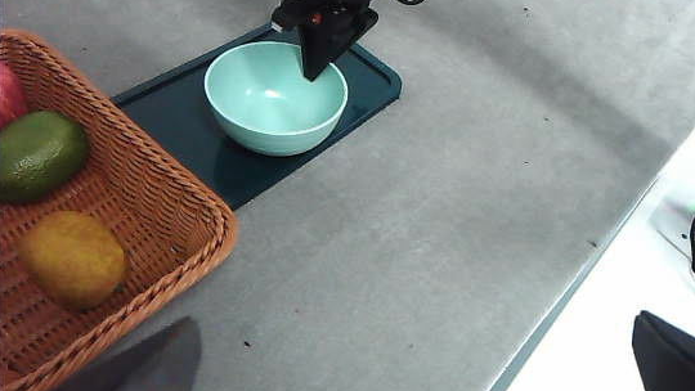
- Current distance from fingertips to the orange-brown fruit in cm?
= 34.9
